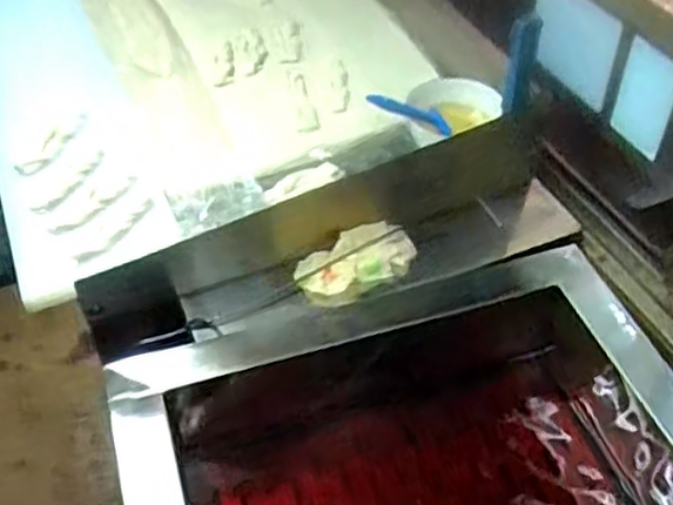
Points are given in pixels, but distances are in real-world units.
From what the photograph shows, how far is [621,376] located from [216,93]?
23.98 inches

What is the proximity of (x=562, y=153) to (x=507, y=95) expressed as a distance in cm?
11.2

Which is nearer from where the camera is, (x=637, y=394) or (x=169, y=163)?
(x=637, y=394)

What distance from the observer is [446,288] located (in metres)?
0.850

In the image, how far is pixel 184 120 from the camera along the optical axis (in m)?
0.965

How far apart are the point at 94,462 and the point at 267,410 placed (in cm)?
86.6

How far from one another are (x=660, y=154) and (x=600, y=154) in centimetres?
10.1

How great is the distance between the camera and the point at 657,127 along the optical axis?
2.762ft

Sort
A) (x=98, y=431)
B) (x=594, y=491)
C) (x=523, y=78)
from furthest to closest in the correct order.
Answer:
(x=98, y=431), (x=523, y=78), (x=594, y=491)

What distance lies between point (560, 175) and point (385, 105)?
0.231 metres

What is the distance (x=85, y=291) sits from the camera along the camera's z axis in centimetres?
83.3

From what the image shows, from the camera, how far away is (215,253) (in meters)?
0.847

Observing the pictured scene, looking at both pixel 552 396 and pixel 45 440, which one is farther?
pixel 45 440

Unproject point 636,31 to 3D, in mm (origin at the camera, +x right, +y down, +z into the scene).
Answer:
(312, -231, 825)

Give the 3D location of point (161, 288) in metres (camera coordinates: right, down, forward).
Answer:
(-0.188, 0.038, 0.860)

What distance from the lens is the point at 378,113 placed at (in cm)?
96.8

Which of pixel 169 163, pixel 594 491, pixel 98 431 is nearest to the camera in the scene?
pixel 594 491

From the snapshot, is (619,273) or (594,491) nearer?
(594,491)

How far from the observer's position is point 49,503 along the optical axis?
5.006ft

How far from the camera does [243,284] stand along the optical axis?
0.891 metres

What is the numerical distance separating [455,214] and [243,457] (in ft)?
1.224

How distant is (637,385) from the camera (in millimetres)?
852

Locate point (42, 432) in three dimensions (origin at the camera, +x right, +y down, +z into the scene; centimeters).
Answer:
(-62.7, 38.5, 171.3)
